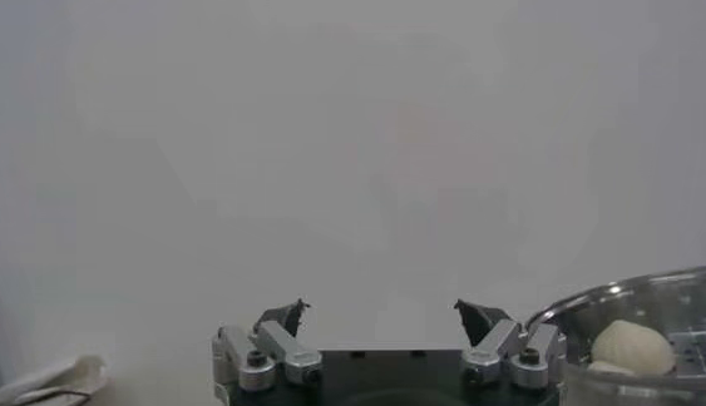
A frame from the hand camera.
**From where the camera stands, is the spot at pixel [179, 173] or the spot at pixel [661, 387] closer?
(a) the spot at pixel [661, 387]
(b) the spot at pixel [179, 173]**
(a) the spot at pixel [661, 387]

**distance camera the spot at pixel [521, 103]
(a) 27.1 in
(b) 74.4 in
(c) 44.9 in
(d) 16.4 in**
(a) 27.1 in

**How much distance separates the camera from the spot at pixel [507, 147]?
(a) 13.7 in
(b) 27.0 in**
(b) 27.0 in

**What depth does the camera see the spot at pixel [537, 118] at?
(a) 27.0 in
(b) 15.8 in**
(a) 27.0 in

**Is distance camera to the spot at pixel [633, 266] smaller than 50 in?
(a) Yes
(b) No**
(a) Yes

**Estimate, in the real 3D scene, the distance from the spot at pixel [537, 118] to the spot at pixel [661, 387].
(a) 38.2 in
(b) 19.9 in
(c) 73.3 in
(d) 140.5 in**
(b) 19.9 in

